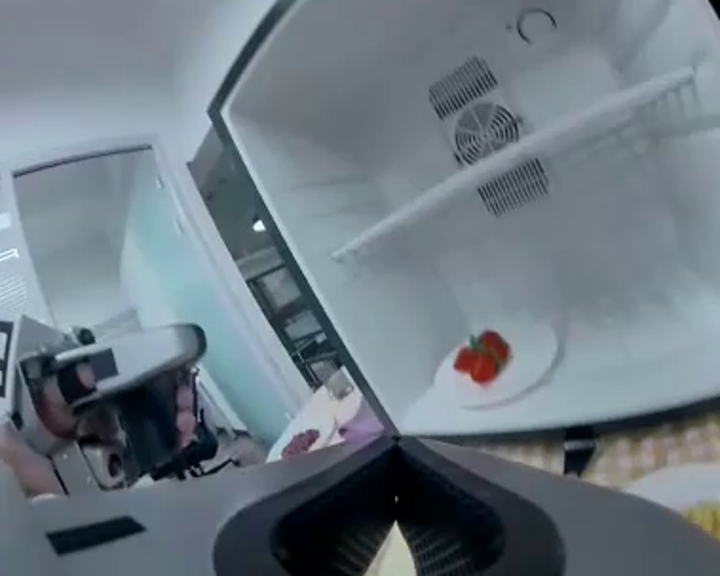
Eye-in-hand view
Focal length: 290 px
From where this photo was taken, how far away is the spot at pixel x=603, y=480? Approx. 162 mm.
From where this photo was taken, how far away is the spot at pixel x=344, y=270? Approx. 333 mm.
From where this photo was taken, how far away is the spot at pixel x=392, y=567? Approx. 204 mm.
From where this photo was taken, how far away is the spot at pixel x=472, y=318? Approx. 434 mm.
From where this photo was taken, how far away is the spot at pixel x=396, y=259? Approx. 403 mm.
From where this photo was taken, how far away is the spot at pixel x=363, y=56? Approx. 283 mm.
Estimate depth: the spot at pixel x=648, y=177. Approx. 228 mm.
